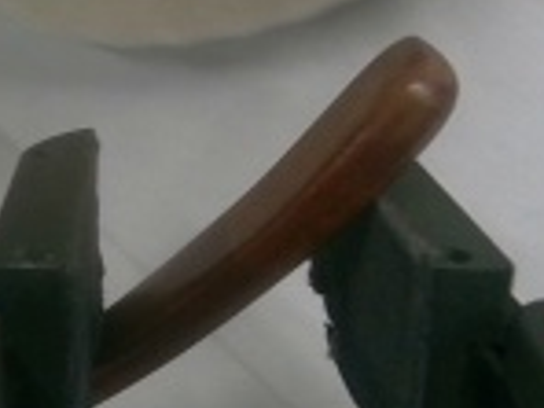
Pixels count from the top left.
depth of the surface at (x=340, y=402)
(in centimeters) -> about 14.8 cm
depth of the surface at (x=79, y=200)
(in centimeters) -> about 8.8 cm
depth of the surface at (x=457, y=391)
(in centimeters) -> about 8.0 cm
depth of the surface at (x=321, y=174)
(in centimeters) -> about 9.0 cm
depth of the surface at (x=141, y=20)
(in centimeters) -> about 15.1 cm
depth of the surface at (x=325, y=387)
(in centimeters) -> about 14.9 cm
